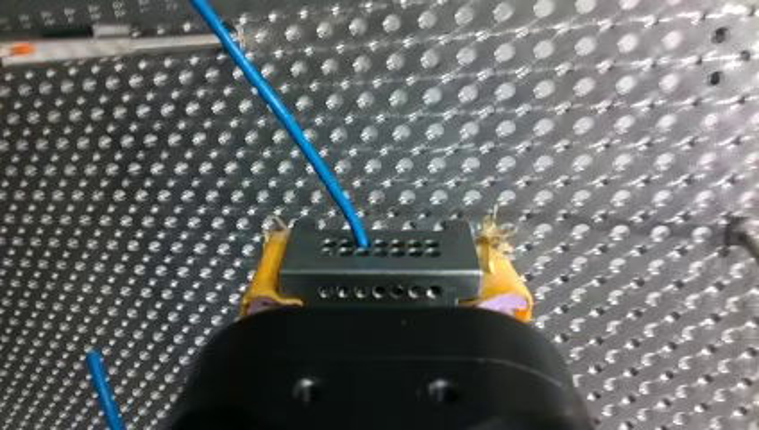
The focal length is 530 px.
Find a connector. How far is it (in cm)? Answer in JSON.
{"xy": [376, 257], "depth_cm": 11.8}
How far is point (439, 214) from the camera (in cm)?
32.9
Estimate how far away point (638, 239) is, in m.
0.299
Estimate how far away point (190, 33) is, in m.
0.336
